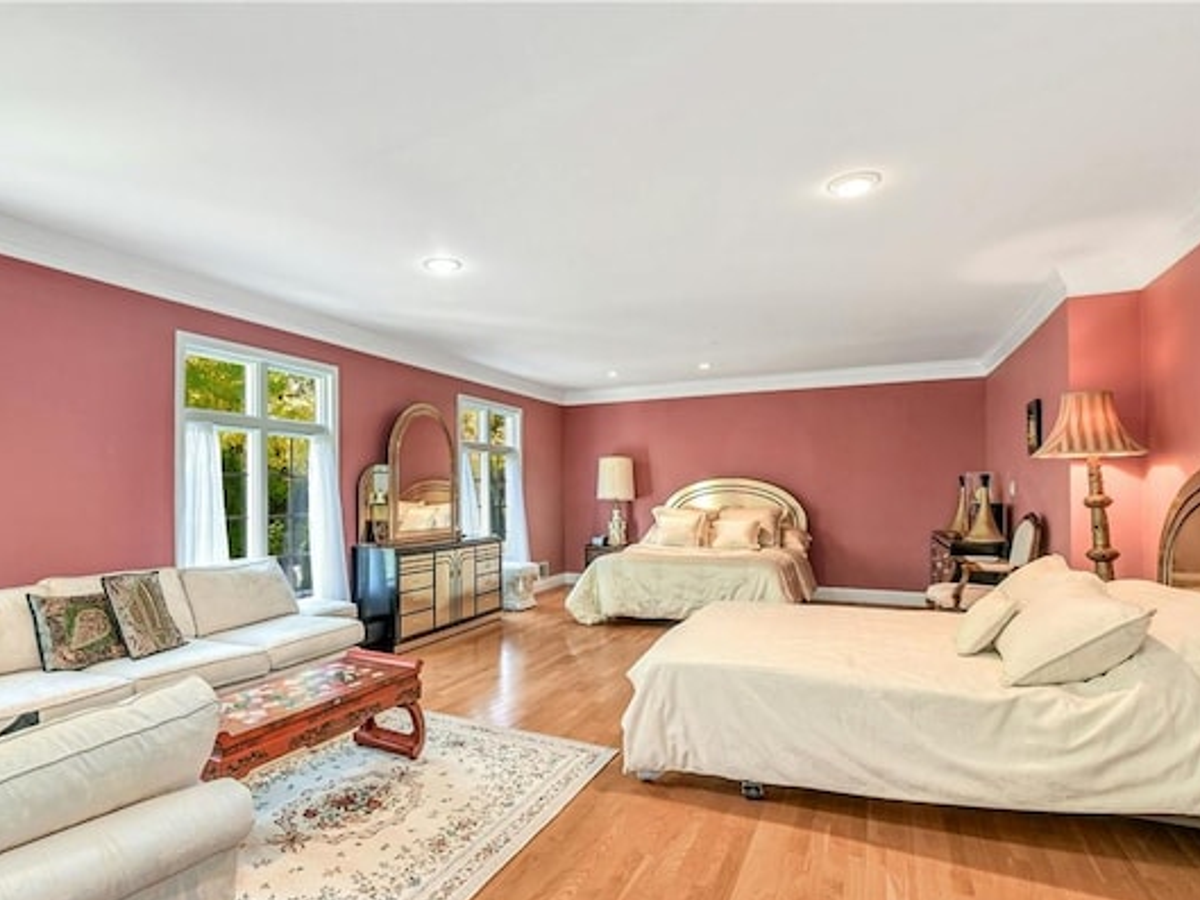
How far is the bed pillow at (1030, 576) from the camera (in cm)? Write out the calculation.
Endpoints: (1003, 594), (1064, 558)
Actual size ≈ 32.4 cm
Apparent size = √((1064 − 1003)² + (594 − 558)²) = 71 px
Focal length ≈ 680 px
Distance from the camera = focal length × actual size / apparent size = 680 × 32.4 / 71 = 310.3 cm
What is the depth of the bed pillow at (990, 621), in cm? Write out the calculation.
Endpoints: (1005, 593), (960, 655)
Actual size ≈ 31.3 cm
Apparent size = √((1005 − 960)² + (655 − 593)²) = 77 px
Distance from the camera = focal length × actual size / apparent size = 680 × 31.3 / 77 = 276.4 cm
